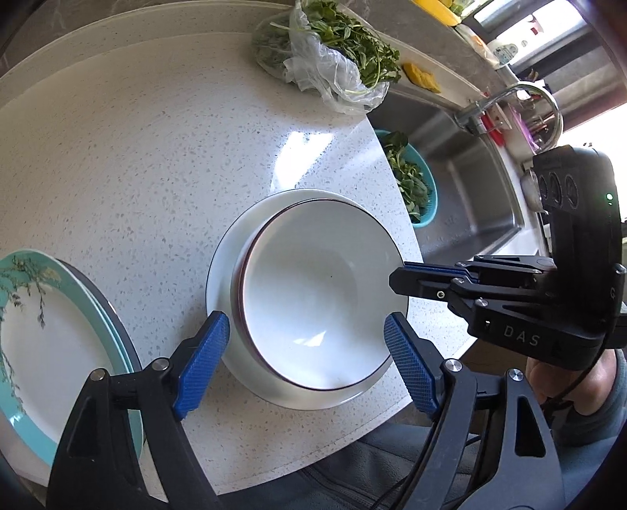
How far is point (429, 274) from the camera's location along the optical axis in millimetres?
156

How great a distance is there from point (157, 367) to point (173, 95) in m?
0.31

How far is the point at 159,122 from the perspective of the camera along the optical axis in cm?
21.5

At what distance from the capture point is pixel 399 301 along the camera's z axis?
17.5 centimetres

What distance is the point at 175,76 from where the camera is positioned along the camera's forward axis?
230 mm

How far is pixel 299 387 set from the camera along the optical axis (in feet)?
0.42

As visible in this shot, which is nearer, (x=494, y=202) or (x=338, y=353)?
(x=338, y=353)

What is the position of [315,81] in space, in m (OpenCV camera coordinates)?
(0.011, -0.232, 0.266)

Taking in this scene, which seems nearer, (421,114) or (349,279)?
(349,279)

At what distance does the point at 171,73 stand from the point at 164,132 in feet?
0.39

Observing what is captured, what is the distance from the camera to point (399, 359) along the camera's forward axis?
0.318 feet

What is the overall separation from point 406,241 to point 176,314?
11.70 inches

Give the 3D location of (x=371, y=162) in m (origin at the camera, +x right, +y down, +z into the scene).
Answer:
(0.092, -0.134, 0.323)

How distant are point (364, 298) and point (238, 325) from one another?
94 mm

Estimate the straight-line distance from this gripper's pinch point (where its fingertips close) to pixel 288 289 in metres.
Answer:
0.03

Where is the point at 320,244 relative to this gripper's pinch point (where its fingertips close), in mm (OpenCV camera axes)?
(9, -42, 36)

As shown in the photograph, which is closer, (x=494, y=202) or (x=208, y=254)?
(x=208, y=254)

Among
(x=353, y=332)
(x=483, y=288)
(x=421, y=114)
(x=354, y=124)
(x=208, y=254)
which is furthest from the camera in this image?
(x=421, y=114)

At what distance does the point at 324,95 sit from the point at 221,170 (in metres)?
0.18

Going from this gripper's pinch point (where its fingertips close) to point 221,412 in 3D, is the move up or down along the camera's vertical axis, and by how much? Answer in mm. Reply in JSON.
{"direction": "down", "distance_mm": 118}

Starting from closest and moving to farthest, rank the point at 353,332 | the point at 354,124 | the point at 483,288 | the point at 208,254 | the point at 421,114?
the point at 483,288, the point at 353,332, the point at 208,254, the point at 354,124, the point at 421,114

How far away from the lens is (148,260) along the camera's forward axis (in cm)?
19.2

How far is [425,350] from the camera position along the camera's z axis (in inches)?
3.30

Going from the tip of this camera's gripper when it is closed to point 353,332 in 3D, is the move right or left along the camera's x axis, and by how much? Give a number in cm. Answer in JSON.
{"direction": "right", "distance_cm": 3.3}

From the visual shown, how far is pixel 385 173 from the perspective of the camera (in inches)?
12.95

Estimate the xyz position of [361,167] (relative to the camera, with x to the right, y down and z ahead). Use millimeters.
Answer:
(74, -120, 313)

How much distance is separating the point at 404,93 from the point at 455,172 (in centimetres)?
56.3
